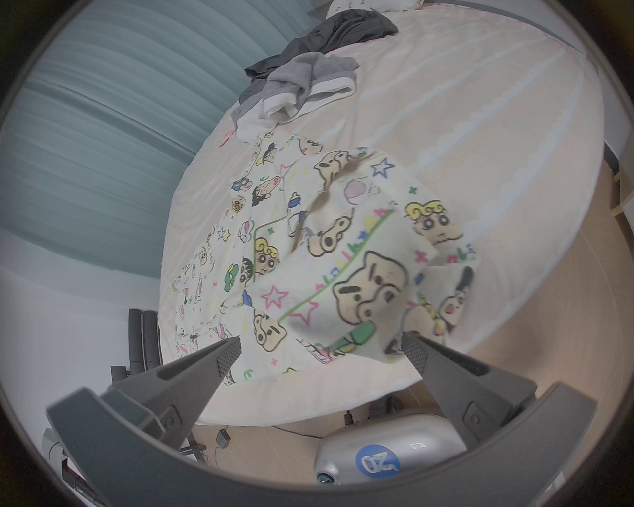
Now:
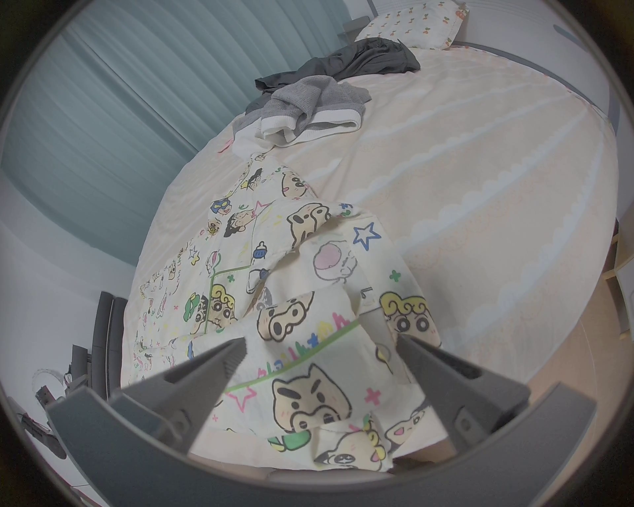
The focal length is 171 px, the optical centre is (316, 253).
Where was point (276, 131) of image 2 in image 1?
[278, 109]
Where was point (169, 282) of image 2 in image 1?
[202, 267]
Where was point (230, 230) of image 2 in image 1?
[257, 199]
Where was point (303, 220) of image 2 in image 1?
[329, 164]
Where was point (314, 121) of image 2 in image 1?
[313, 93]
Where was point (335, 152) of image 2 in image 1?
[339, 115]
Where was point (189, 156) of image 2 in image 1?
[188, 160]
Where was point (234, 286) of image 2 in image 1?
[275, 236]
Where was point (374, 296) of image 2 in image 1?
[400, 208]
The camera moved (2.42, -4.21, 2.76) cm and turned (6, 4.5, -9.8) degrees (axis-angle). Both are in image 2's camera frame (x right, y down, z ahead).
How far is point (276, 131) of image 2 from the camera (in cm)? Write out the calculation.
Match in image 1: (278, 109)
Lens distortion: too large to triangulate
Depth ≈ 25.6 cm
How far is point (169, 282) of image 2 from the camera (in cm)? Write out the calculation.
Match in image 1: (202, 267)
Lens distortion: too large to triangulate
Depth ≈ 28.9 cm
